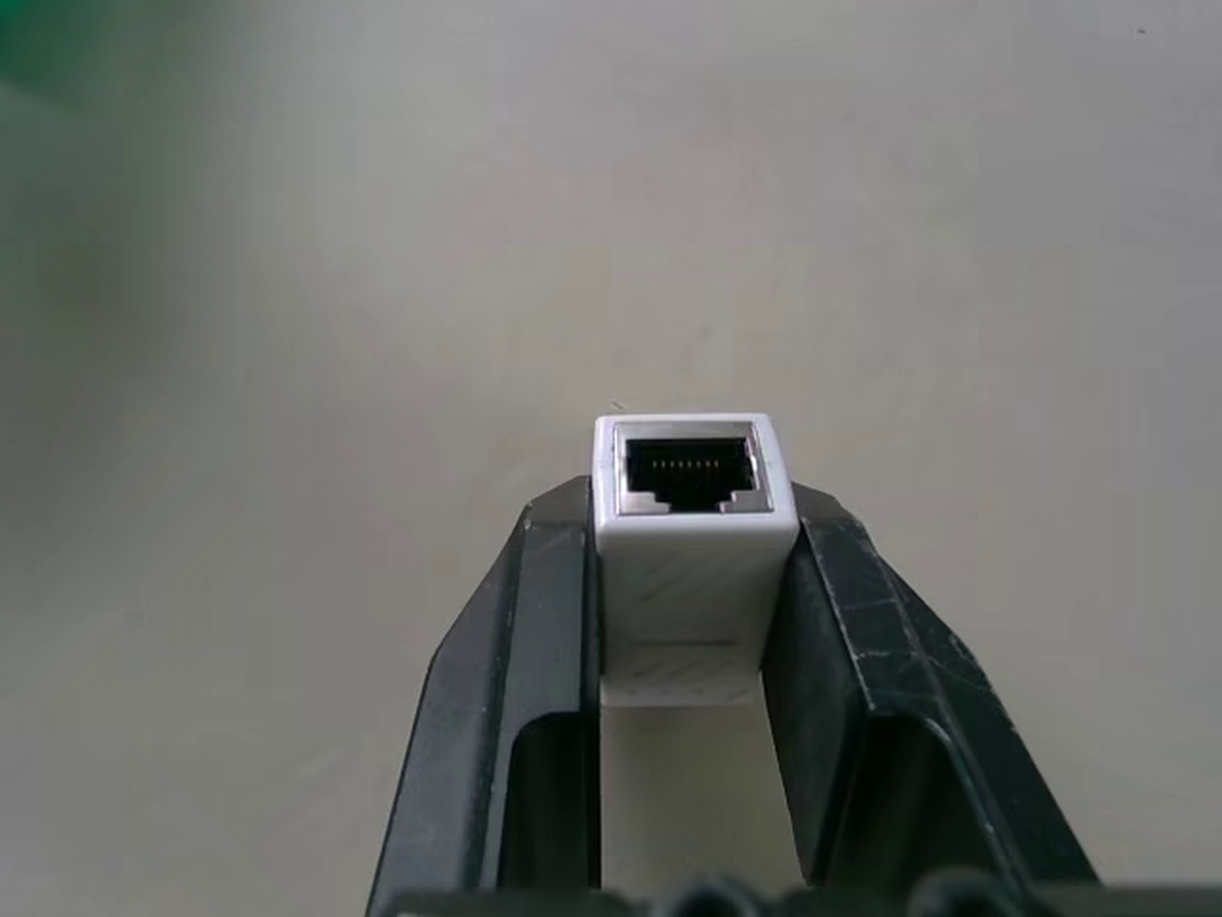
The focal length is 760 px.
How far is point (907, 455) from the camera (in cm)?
12.3
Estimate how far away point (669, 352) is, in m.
0.128
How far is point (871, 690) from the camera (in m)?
0.061
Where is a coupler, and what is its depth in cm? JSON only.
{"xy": [688, 518], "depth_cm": 7.6}
